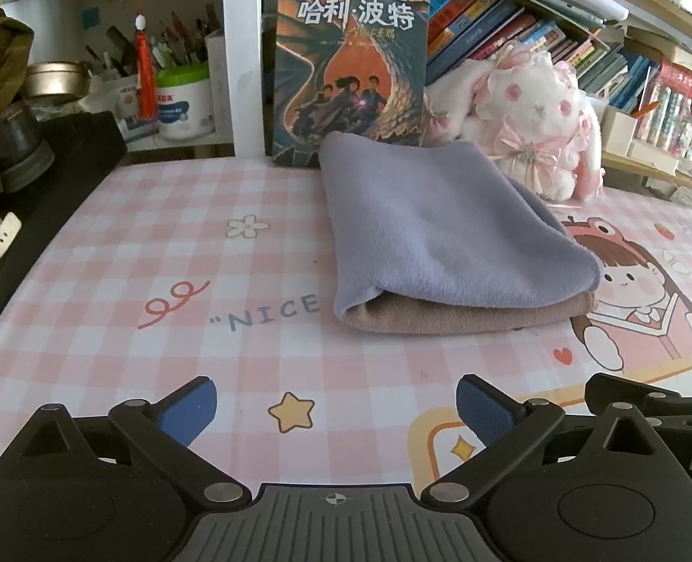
For this image, is point [195, 283] less than 400 millimeters away from the camera?
A. Yes B. No
A
What's the camera depth reading for point [170, 368]?
A. 2137 millimeters B. 220 millimeters C. 469 millimeters D. 1002 millimeters
B
What's the camera depth reading for point [230, 331]?
A. 246 millimeters B. 538 millimeters C. 1174 millimeters D. 2563 millimeters
A
the depth at point [263, 379]?
A. 68 millimeters B. 399 millimeters C. 122 millimeters D. 221 millimeters
D
What's the camera depth reading for point [60, 329]?
A. 232 millimeters B. 437 millimeters C. 823 millimeters D. 1550 millimeters
A
Along the viewing direction, how far away is point [650, 429]?
A. 64 millimeters B. 44 millimeters
A
Estimate, in the real 3D scene, the distance from point [170, 368] to point [195, 283].
A. 44 millimeters B. 80 millimeters
B
Using depth, how far is point [263, 379] from point [230, 331]?
A. 15 millimeters B. 79 millimeters C. 45 millimeters D. 26 millimeters
C
